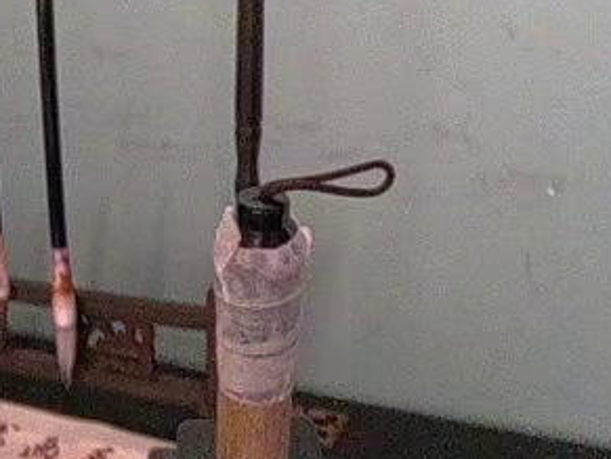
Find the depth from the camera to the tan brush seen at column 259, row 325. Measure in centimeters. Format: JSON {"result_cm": 12.2}
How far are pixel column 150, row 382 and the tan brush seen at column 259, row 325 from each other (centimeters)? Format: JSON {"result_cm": 35.1}
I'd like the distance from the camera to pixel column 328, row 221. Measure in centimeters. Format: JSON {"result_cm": 52.5}
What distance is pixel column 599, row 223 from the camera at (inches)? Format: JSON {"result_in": 18.9}
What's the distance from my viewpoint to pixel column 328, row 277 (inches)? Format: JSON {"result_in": 21.2}
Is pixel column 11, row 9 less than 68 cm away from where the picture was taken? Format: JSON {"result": true}
